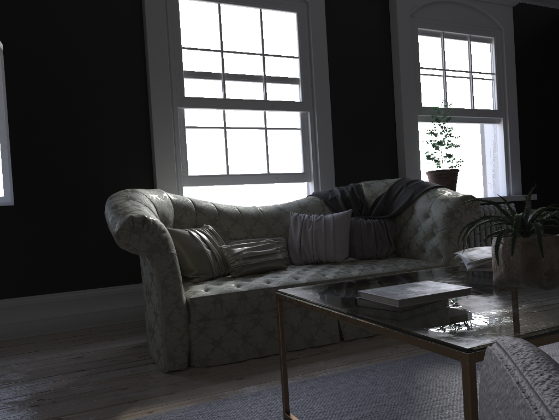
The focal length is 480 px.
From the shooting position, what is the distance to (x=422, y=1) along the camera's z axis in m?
5.56

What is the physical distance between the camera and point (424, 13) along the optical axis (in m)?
5.64

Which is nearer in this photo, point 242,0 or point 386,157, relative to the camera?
point 242,0

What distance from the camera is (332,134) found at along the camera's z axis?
5218 millimetres

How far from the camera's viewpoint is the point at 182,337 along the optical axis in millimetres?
2856

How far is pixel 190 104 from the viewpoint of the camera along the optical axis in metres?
4.46

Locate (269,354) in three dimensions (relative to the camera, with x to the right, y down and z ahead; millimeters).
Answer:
(-63, 843, 3043)

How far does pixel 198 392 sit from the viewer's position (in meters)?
2.49

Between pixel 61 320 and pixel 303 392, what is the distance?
2568mm

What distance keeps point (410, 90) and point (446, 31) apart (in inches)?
37.8

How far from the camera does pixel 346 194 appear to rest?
446 centimetres

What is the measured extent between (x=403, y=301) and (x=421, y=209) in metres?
2.67

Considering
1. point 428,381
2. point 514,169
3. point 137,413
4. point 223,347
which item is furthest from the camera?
point 514,169

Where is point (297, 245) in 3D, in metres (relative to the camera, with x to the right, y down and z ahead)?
(0.15, 0.21, 3.99)

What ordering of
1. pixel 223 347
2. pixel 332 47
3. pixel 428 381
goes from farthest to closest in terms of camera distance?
1. pixel 332 47
2. pixel 223 347
3. pixel 428 381

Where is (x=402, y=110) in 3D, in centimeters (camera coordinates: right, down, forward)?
(138, -123, 544)

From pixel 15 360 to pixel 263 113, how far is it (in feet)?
9.93

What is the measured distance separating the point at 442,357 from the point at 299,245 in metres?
1.53

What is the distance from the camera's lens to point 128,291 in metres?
4.31

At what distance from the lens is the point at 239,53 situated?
4686mm

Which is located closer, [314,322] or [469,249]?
[469,249]

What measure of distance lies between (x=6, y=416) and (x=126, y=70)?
9.95 feet

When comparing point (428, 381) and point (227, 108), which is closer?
point (428, 381)
